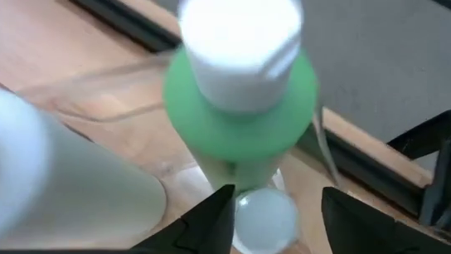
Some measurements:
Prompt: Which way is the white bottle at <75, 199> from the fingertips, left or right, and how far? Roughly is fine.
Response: Maybe 3 in left.

